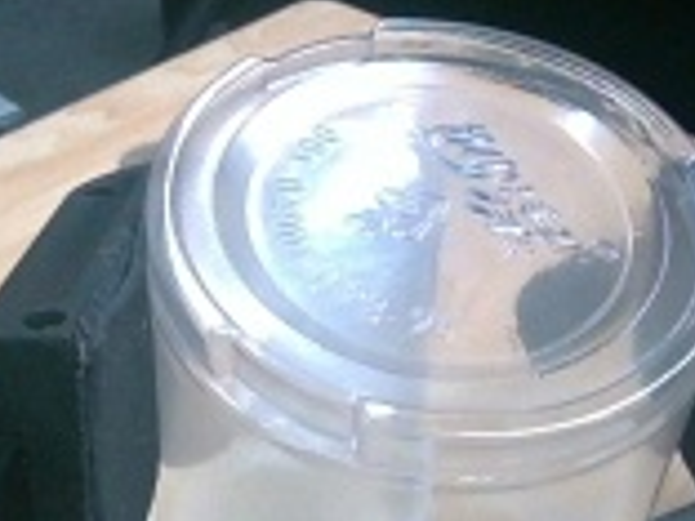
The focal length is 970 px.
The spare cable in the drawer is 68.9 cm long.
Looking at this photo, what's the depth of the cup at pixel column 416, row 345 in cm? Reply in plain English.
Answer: Depth: 7.9 cm.
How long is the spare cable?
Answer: The spare cable is 68.9 cm long.
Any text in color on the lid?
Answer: No, just clear embossed markings
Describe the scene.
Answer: A clear, round plastic container with a shiny lid fills much of the view, with raised markings on its top. A black part with a small hole sits to its left, and a light wooden surface is visible behind it. The background beyond is dark.
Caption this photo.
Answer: A clear plastic container with an embossed lid stands beside a black part.
